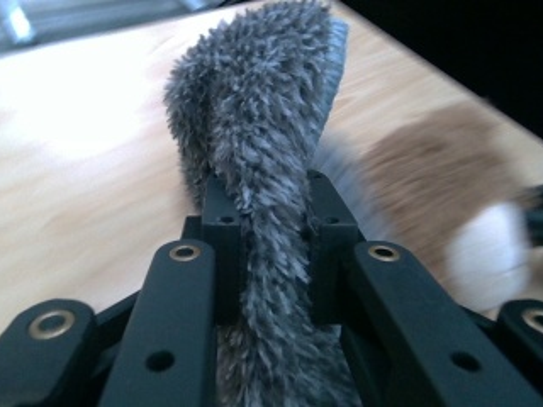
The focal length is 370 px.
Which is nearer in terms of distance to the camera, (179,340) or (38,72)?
(179,340)

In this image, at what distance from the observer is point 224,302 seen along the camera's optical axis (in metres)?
0.085

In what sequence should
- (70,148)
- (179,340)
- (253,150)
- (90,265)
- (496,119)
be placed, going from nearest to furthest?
(179,340)
(253,150)
(90,265)
(70,148)
(496,119)

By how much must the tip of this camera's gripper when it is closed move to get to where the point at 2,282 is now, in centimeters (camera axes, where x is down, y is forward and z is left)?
(5.5, 11.3, 16.8)

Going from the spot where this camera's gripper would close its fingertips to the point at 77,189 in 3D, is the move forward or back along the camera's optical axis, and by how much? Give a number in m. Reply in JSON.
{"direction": "forward", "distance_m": 0.166}

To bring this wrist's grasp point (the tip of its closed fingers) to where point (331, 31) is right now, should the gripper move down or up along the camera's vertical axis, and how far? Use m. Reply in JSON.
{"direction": "up", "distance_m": 0.049}

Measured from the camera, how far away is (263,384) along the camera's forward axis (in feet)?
0.261

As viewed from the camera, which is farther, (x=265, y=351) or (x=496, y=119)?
(x=496, y=119)

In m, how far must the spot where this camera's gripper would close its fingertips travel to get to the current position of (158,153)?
0.229

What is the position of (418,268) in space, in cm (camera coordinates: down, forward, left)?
(1.3, 7.3, -2.8)

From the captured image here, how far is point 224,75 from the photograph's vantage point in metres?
0.112

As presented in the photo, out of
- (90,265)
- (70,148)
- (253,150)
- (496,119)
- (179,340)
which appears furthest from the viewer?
(496,119)

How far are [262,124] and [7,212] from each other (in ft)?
0.794

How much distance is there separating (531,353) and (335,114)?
357mm

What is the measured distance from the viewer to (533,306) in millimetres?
67

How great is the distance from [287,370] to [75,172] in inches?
10.47

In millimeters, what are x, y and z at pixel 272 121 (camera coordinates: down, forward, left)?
(-22, 100, 0)

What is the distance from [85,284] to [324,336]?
201 mm

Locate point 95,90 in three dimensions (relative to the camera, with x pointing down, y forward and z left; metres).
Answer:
(-0.110, 0.344, 0.171)

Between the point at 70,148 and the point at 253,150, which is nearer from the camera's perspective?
the point at 253,150

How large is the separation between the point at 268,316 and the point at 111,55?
39.0cm

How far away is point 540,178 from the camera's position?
0.396m

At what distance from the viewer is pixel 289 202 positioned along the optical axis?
0.091 m

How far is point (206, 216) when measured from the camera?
3.41 inches

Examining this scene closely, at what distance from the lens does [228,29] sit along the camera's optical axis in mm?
124

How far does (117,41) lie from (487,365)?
0.450 meters

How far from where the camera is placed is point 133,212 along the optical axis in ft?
0.894
